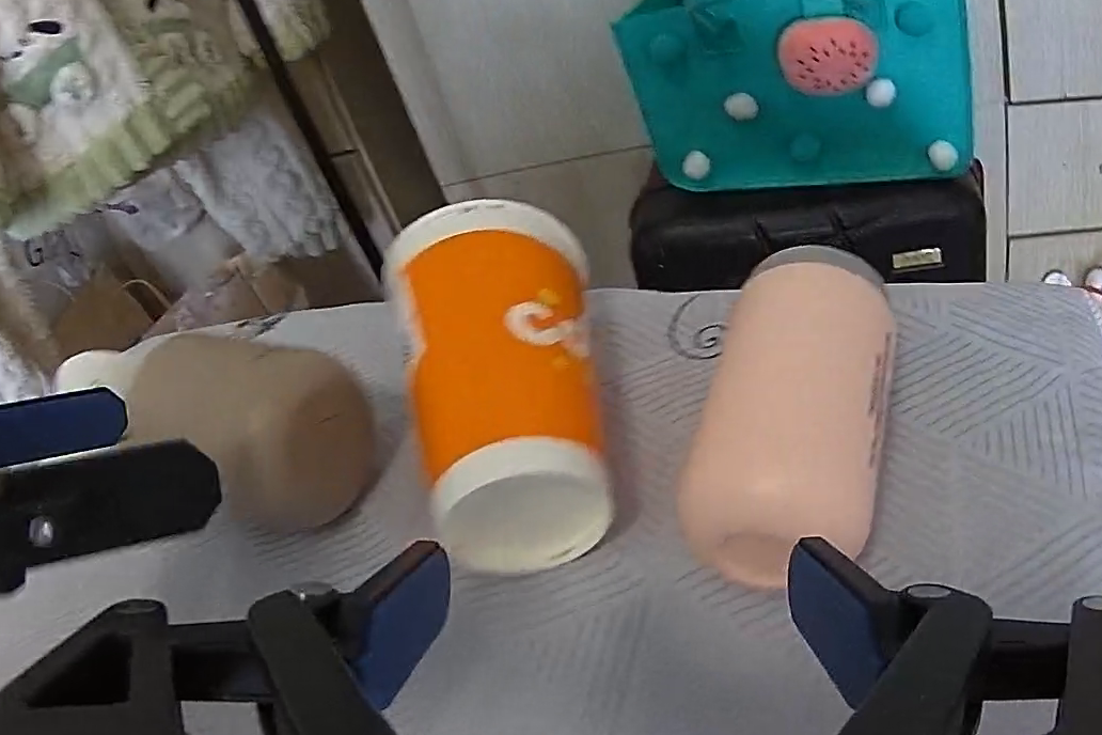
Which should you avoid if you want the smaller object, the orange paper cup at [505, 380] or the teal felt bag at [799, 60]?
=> the teal felt bag
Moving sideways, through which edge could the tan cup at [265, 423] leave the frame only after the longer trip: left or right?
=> right
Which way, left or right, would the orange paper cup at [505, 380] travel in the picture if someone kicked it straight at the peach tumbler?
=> right
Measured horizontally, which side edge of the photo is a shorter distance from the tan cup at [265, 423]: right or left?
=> left
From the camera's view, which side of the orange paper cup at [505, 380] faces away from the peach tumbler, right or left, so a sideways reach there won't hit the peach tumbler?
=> left
